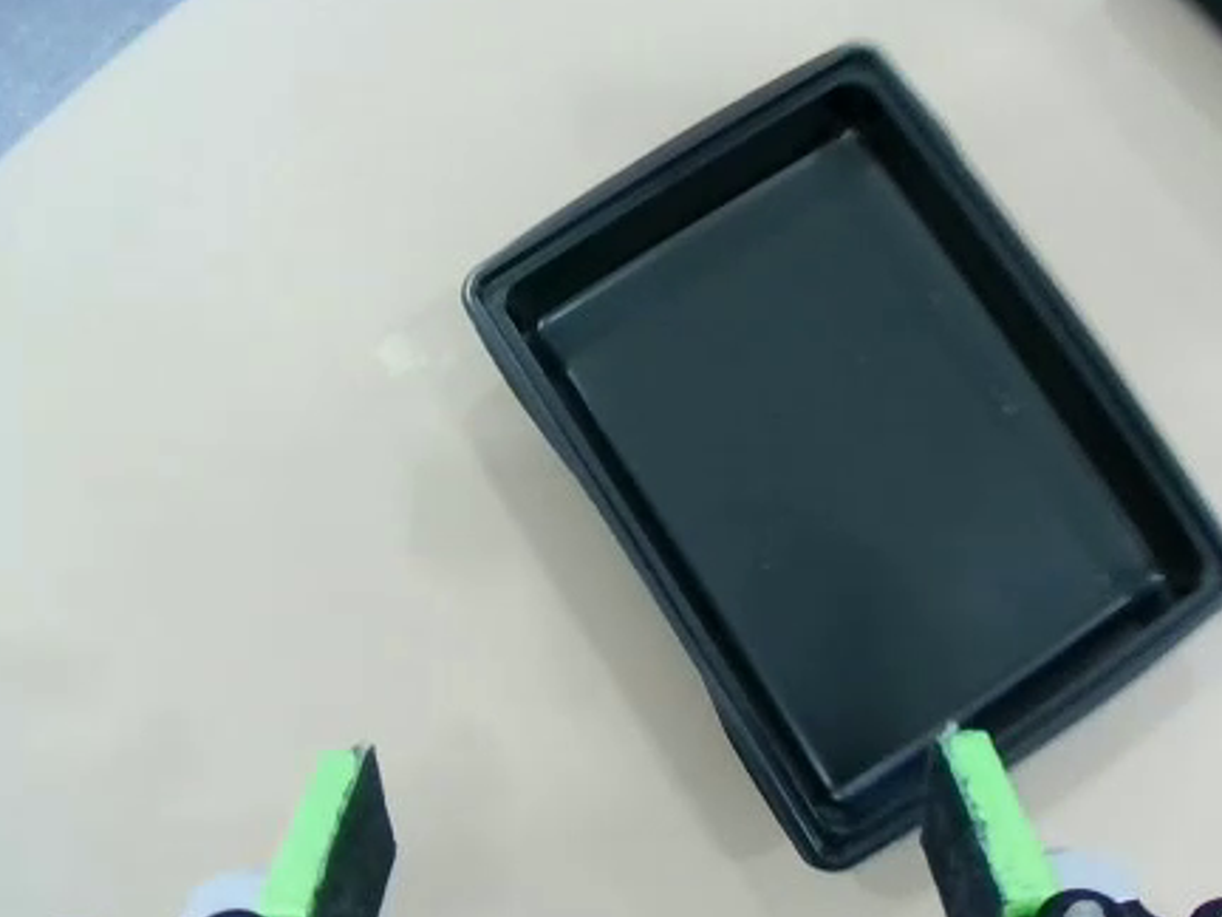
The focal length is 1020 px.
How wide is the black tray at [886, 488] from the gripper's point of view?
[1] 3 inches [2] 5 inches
2

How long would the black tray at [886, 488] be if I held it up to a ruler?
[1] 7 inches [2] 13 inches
1

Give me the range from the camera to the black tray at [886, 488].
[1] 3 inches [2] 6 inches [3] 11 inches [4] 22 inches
3

